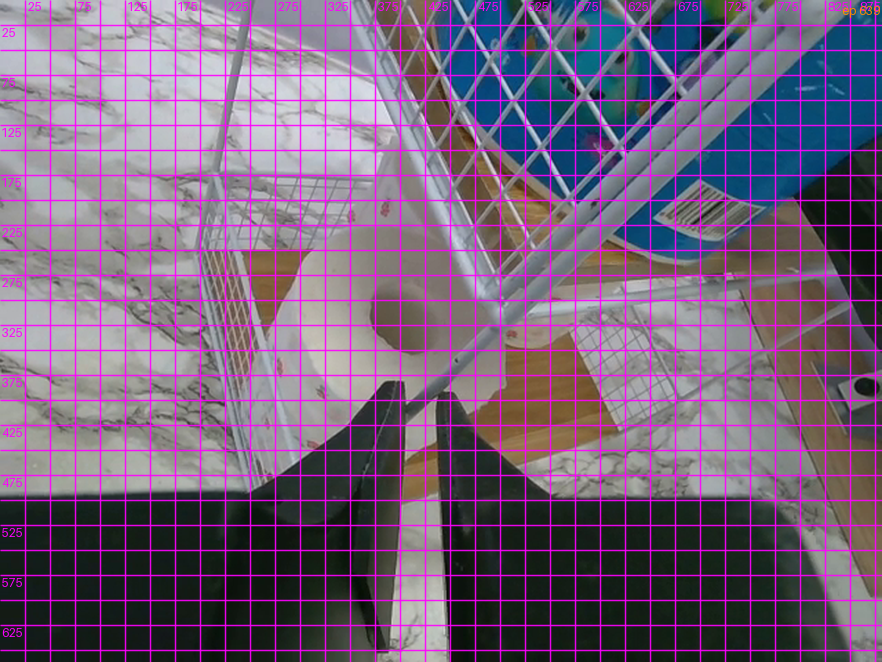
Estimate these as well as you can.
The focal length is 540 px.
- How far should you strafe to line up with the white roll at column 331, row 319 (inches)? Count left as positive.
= +1.7
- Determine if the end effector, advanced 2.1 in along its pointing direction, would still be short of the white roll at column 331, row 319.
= Yes.
